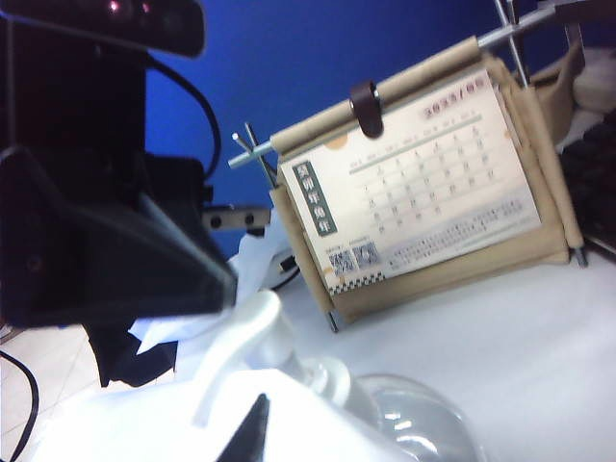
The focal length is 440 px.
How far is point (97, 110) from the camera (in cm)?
17.2
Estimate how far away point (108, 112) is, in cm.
17.5
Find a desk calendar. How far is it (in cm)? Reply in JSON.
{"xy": [424, 194], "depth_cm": 31.1}
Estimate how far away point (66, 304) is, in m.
0.15
